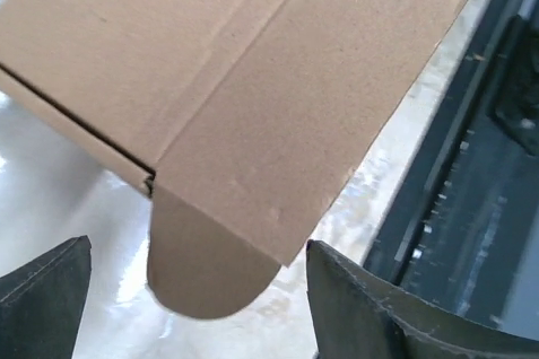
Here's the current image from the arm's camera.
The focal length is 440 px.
(1) How far do I need to slide sideways to line up with the box @ (182,36) in centimeters? Positive means right.
Solution: -0.5
(2) How far does the box @ (182,36) lie from the point of view of this shot in centimeters?
Solution: 15.9
